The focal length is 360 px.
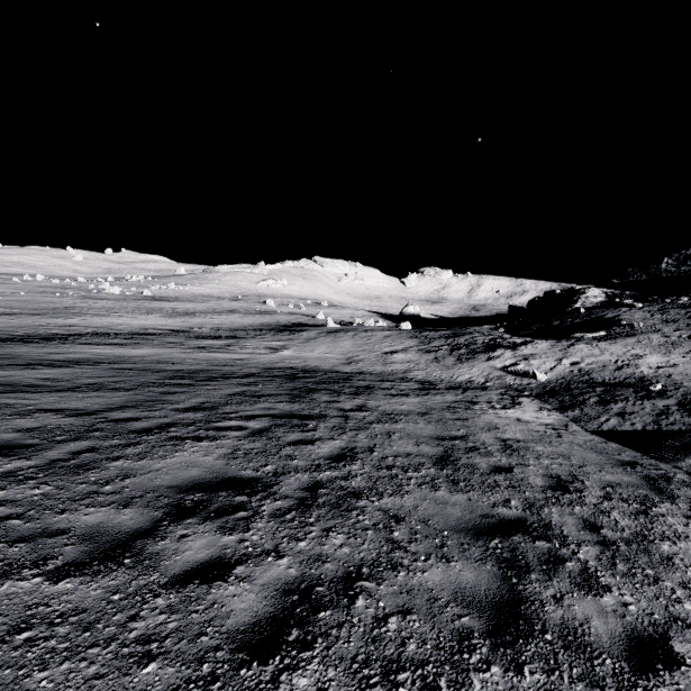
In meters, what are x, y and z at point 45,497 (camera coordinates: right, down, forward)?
(-3.99, 2.02, 4.75)

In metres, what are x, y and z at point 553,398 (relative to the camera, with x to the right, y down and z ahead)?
(9.63, 2.47, 16.80)

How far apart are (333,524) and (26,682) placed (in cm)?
307

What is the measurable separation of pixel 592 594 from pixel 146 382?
12928 millimetres

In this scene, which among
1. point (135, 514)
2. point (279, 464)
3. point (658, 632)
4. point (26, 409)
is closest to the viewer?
point (658, 632)

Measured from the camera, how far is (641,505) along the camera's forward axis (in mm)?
6320

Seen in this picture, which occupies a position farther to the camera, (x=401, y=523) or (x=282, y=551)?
(x=401, y=523)

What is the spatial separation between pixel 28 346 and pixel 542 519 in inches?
918

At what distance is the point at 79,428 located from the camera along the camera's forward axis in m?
7.38

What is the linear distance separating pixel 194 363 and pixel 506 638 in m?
17.3

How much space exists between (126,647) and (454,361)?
73.0 ft

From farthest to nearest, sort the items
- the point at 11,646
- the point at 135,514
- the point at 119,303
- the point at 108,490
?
the point at 119,303, the point at 108,490, the point at 135,514, the point at 11,646

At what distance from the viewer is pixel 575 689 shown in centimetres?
278

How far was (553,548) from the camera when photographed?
4646 mm

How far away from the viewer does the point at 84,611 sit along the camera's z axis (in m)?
3.06

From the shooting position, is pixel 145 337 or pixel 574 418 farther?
pixel 145 337

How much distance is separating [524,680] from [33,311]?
45857mm

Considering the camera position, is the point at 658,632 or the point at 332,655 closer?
the point at 332,655

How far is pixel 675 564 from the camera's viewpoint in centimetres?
457

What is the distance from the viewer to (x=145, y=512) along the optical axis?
461cm

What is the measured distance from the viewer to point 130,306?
4777 cm

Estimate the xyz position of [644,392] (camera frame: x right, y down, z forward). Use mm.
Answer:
(13396, 2133, 16293)

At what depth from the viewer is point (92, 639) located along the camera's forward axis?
281 centimetres
